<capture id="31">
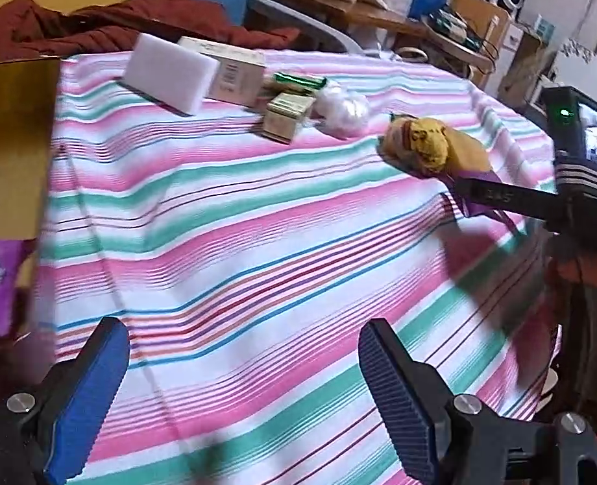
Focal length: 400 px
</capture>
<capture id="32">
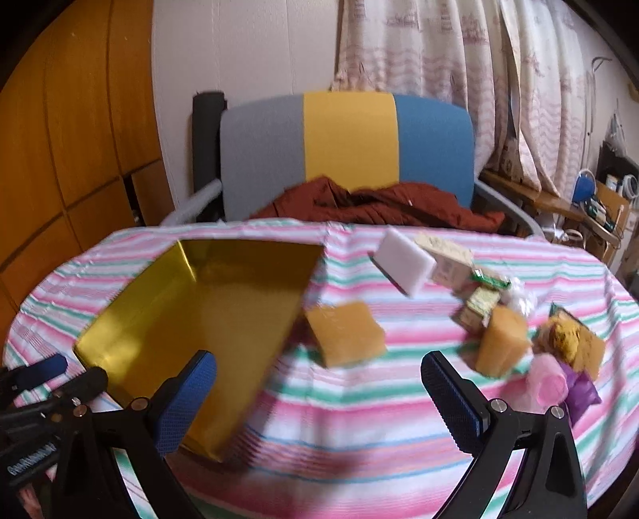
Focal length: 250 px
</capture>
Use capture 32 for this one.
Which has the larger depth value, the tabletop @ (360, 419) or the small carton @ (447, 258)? The small carton lies farther out.
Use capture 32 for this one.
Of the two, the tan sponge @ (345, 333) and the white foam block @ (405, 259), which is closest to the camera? It's the tan sponge.
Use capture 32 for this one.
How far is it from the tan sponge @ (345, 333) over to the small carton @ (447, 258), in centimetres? roughly 18.9cm
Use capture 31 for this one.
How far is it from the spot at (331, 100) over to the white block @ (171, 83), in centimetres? I get 16.7cm.
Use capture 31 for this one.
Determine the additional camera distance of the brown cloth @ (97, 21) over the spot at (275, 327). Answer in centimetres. 30.8cm behind.
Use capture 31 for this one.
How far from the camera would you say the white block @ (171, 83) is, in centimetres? It's 33.6cm away.
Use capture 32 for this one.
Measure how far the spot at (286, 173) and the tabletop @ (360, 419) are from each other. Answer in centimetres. roughly 92.1cm
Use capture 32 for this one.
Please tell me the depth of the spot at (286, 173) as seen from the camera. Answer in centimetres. Close to 91.2cm.
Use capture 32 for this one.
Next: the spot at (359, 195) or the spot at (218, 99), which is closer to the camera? The spot at (359, 195), by the look of it.
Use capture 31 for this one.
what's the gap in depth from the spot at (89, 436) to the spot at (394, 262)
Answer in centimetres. Roughly 19.1cm.
